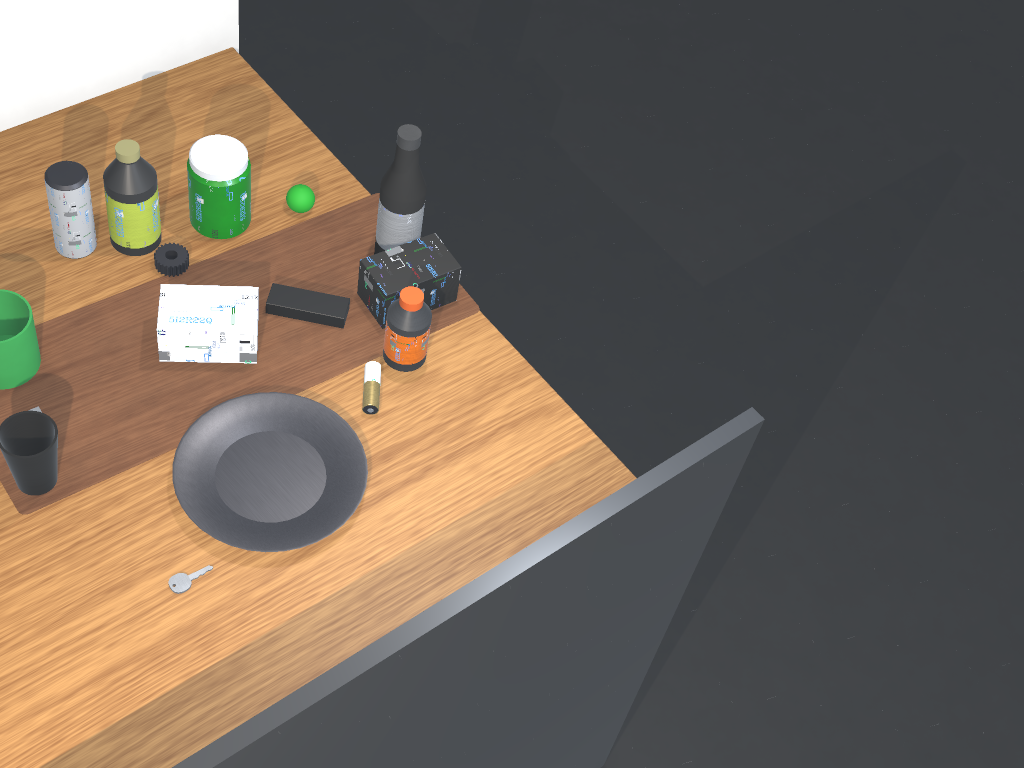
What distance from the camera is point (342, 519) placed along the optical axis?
1694 millimetres

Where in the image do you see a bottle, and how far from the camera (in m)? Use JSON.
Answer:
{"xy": [407, 331], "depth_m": 1.800}

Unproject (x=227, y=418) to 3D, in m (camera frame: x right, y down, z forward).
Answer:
(-0.348, 0.042, 1.765)

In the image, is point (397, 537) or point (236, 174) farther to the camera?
point (236, 174)

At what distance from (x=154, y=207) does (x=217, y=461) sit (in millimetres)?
369

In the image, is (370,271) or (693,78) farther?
(693,78)

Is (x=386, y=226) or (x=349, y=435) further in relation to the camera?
(x=386, y=226)

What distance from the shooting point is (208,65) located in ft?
7.116

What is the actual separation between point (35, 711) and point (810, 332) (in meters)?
1.854

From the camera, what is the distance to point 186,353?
5.941ft

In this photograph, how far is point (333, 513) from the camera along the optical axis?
1.703 metres

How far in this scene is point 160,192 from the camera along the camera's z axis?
6.552ft

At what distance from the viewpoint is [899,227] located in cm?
316.3

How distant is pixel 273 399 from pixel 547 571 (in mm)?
499

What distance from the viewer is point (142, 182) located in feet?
6.015

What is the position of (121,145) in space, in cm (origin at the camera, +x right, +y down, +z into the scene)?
(-49.0, -30.0, 181.3)

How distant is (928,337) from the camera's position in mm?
2972

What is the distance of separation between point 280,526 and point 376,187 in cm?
144.7
